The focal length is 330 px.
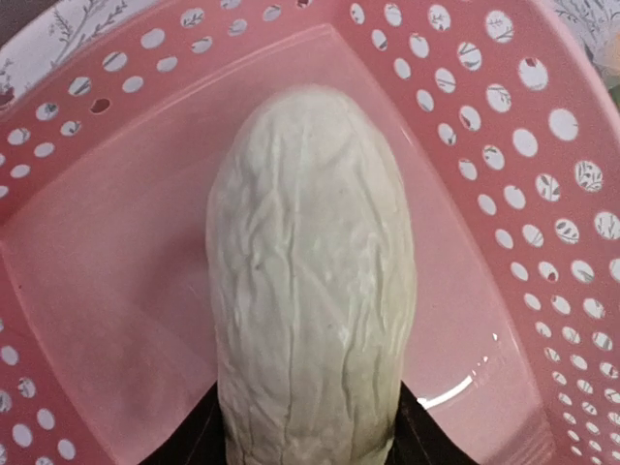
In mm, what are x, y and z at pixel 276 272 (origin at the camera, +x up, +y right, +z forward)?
(-9, -6, 65)

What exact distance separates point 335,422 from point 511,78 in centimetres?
9.5

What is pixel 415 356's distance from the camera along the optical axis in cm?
12.3

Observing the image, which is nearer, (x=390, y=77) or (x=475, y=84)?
(x=475, y=84)

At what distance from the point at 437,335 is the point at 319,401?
80 millimetres

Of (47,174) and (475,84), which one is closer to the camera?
(475,84)

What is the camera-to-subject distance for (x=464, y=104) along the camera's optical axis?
0.302ft

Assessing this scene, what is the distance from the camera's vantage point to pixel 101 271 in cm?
11.5

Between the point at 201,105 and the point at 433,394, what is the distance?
6.13 inches

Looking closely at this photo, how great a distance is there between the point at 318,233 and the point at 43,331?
5.32 inches

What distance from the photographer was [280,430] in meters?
0.064

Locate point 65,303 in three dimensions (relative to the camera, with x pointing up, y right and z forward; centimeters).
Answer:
(-3.2, -10.2, 11.2)

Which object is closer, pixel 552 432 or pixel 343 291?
pixel 343 291

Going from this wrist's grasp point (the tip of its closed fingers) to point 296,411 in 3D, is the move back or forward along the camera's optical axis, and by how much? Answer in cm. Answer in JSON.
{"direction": "back", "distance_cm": 3.0}

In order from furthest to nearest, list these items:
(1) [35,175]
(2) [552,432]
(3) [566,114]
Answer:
(2) [552,432] → (1) [35,175] → (3) [566,114]

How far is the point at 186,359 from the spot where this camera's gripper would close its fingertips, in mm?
52

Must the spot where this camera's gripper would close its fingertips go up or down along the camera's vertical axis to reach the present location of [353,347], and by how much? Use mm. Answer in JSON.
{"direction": "up", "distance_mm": 27}

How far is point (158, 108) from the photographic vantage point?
122mm

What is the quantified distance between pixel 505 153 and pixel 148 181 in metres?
0.128

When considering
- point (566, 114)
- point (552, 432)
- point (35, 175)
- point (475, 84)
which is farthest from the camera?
point (552, 432)

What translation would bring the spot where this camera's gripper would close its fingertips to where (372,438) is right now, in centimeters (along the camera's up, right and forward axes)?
(0.2, 1.5, -2.8)

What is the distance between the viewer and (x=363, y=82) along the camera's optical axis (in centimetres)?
13.1

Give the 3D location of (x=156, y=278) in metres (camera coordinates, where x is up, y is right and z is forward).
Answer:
(-0.019, -0.058, 0.117)

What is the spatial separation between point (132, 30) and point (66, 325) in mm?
118

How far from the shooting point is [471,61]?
7.8 centimetres

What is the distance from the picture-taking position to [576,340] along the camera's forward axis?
89 mm

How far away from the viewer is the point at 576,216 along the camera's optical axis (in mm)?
71
